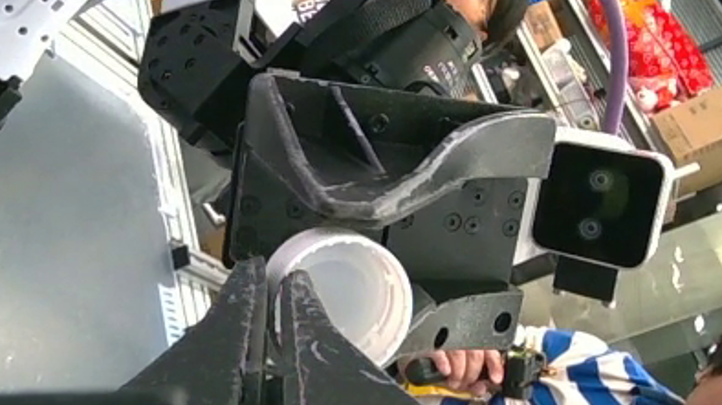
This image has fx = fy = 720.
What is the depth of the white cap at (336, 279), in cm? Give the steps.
True size ≈ 3.1 cm
Edge pixels: (281, 247), (409, 322)
Size in the image = √((409 - 281)² + (322 - 247)²) = 148 px
Depth = focal length · true size / size in the image = 720 · 3.1 / 148 = 15.1 cm
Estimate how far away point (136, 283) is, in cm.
85.1
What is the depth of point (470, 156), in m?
0.206
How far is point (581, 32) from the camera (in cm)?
344.8
